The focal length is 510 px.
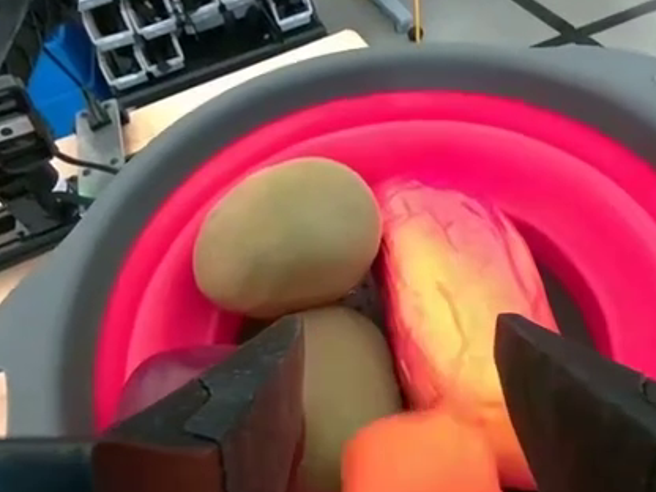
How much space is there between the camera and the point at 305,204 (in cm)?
15.0

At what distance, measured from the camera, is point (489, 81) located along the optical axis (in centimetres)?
18.3

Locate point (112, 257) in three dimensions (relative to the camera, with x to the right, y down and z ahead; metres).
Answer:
(-0.069, 0.004, 0.167)

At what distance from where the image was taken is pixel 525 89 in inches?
6.97

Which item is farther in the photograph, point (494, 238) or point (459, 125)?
point (459, 125)

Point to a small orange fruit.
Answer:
(424, 469)

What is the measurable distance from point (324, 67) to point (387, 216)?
6.7 centimetres

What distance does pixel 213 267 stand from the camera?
0.16 meters

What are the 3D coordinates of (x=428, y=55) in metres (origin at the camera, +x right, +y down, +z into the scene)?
(0.038, -0.071, 0.189)

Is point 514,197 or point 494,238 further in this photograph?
point 514,197

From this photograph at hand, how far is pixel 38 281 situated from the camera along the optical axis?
0.16m

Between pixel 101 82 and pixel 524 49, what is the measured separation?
213.5cm

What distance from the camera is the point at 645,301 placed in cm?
14.7

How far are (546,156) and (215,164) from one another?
121mm

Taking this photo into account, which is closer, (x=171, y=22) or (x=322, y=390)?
(x=322, y=390)

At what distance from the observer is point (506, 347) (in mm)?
97

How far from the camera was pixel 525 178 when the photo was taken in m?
0.18
